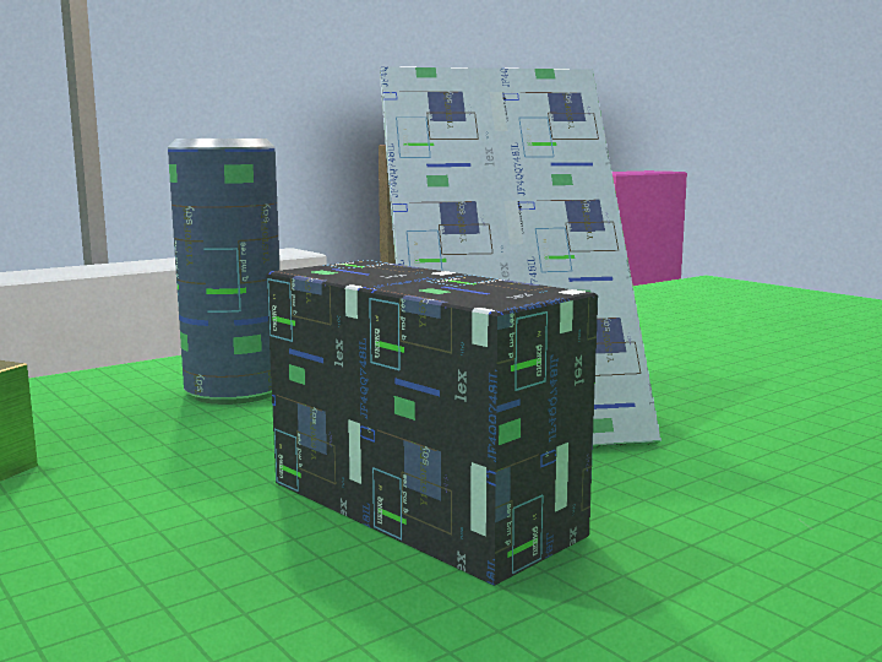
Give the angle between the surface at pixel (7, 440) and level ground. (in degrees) ~90°
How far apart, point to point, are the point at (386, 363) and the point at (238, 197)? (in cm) ~18.1 cm
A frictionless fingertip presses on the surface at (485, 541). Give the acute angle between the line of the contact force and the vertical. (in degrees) ~90°
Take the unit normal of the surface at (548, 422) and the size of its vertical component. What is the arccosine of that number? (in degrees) ~90°
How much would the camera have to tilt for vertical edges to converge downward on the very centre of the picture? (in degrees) ~78°
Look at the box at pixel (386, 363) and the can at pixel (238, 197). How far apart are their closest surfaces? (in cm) ~9.9 cm
